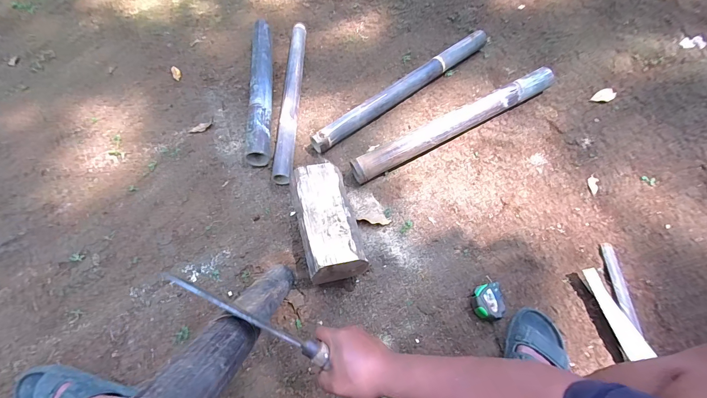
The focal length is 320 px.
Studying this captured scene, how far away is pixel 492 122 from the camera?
98.0 centimetres

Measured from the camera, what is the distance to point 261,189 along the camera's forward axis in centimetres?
90.4

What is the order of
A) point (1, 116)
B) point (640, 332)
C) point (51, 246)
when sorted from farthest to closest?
1. point (1, 116)
2. point (51, 246)
3. point (640, 332)

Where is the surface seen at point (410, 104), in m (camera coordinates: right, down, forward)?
(0.187, -0.309, 1.031)

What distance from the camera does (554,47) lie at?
1.094m

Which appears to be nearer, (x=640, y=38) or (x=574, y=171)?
(x=574, y=171)

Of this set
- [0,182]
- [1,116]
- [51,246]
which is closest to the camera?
[51,246]

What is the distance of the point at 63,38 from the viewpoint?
4.017ft

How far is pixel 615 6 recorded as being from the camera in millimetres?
1181

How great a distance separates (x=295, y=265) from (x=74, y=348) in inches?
20.33

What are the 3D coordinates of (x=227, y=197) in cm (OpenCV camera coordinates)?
(-35.4, -0.3, 89.1)

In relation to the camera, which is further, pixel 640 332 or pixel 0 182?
pixel 0 182

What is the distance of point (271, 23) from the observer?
48.89 inches

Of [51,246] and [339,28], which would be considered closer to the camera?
[51,246]

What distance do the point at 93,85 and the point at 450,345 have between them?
138.0cm

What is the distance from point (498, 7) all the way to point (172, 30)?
1.269 meters

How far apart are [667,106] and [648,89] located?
7.7cm

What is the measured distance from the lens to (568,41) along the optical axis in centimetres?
110.1

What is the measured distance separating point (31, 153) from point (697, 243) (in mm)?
1880

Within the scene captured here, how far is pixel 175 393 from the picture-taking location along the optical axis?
286mm

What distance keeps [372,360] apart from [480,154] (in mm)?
720

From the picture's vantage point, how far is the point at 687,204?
854mm

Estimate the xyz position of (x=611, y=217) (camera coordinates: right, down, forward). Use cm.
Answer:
(68.7, 4.8, 84.1)
